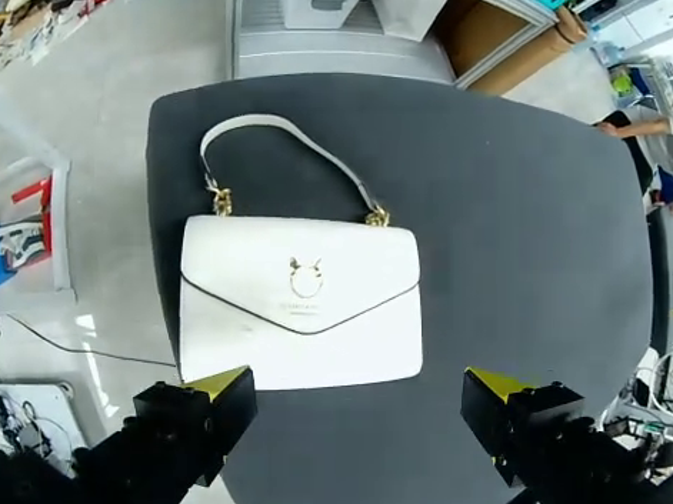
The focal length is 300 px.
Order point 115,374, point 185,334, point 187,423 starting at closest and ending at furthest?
point 187,423 < point 185,334 < point 115,374

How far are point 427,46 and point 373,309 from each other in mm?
1438

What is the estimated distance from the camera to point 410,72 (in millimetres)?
1119

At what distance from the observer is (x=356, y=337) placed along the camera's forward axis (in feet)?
0.743

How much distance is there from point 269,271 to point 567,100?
2.866m

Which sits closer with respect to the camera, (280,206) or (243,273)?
(243,273)

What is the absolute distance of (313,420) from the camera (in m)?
0.270

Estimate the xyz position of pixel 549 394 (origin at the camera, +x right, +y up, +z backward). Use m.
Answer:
(0.063, -0.042, -0.066)

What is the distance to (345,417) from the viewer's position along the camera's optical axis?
27.9 cm

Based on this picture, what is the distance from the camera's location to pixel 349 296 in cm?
22.9

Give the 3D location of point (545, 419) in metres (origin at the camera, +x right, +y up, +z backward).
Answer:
(0.054, -0.044, -0.057)

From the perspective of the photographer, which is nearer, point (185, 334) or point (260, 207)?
point (185, 334)

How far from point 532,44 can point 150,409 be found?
52.19 inches

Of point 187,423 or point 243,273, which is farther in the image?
point 243,273

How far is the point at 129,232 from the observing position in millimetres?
845

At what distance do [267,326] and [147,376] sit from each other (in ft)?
3.031

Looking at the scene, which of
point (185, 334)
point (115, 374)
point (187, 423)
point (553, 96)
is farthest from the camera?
point (553, 96)

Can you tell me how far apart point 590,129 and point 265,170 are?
725 mm

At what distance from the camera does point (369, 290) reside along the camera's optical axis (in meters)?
0.234

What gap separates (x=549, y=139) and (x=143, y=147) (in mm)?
1170

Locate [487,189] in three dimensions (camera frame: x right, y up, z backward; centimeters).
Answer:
(19.5, 8.4, -35.4)

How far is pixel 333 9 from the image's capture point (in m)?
0.851

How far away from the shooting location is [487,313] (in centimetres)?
33.7
